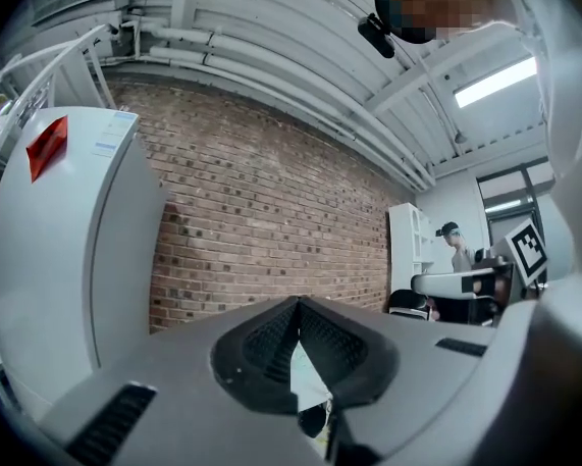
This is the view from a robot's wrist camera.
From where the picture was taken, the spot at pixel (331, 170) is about 1365 mm away.
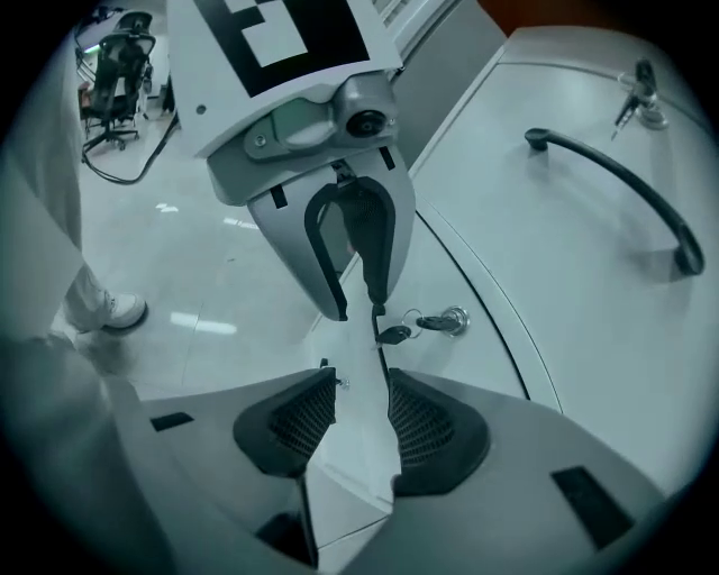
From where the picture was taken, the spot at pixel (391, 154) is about 108 mm away.
